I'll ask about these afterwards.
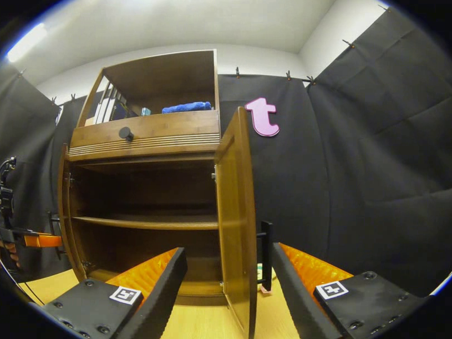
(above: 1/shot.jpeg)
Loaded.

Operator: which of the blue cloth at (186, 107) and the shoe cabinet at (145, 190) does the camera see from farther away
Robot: shoe cabinet
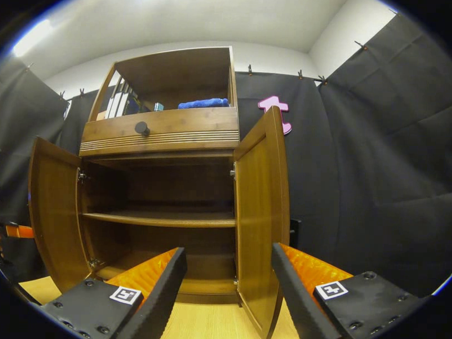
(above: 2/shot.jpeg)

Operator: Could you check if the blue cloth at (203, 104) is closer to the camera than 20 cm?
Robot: no
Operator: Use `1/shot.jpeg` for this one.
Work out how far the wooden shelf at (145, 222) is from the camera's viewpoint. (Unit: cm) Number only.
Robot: 50.9
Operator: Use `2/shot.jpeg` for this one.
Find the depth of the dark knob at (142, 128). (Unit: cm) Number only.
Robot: 47.2
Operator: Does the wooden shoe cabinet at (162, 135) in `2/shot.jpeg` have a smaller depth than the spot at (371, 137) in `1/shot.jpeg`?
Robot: yes
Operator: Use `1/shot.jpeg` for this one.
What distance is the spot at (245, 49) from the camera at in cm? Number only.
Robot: 211.3
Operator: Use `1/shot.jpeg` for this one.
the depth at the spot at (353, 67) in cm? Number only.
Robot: 70.2
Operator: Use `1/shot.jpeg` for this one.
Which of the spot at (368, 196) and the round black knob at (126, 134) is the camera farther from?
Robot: spot at (368, 196)
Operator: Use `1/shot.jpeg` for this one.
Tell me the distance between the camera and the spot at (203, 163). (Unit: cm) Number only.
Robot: 61.7
